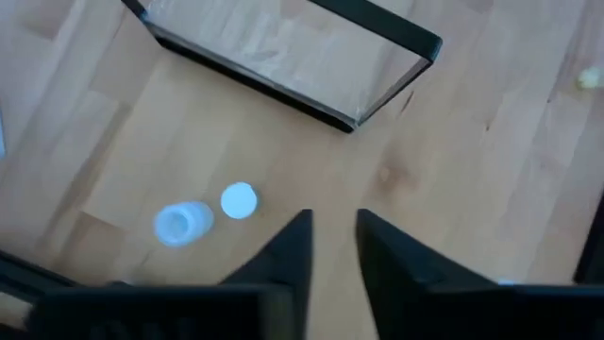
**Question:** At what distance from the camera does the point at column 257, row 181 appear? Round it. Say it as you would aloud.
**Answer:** twenty-nine centimetres

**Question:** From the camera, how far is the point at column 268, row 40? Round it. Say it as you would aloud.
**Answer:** twenty-six centimetres

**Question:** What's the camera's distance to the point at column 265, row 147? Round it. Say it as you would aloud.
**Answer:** thirty centimetres

